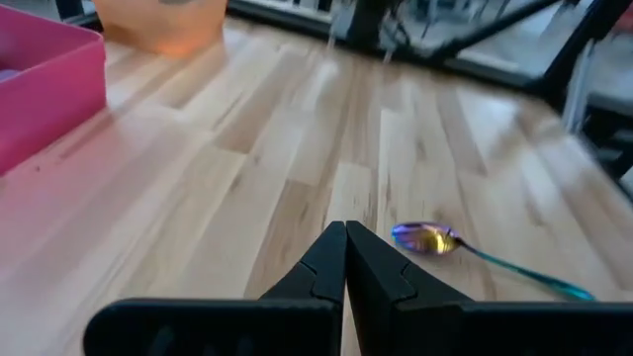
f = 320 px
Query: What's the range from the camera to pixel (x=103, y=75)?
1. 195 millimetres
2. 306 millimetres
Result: 2
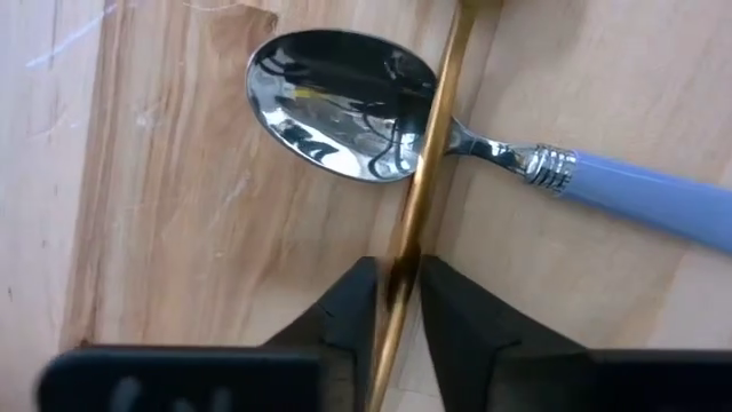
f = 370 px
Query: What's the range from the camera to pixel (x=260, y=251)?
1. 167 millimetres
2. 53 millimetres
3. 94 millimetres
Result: 3
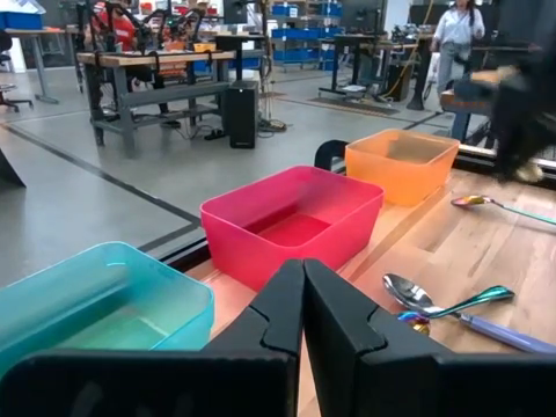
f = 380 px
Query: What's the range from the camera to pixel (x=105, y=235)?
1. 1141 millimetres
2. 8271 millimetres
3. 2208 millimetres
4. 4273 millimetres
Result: 3
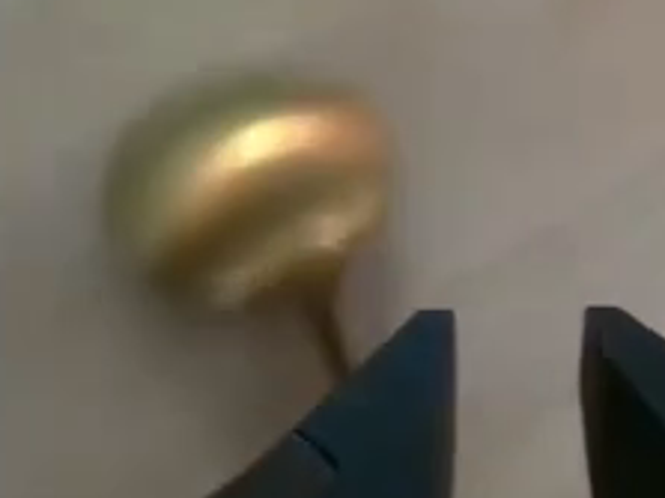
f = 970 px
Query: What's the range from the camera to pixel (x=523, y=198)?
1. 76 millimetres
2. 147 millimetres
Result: 2
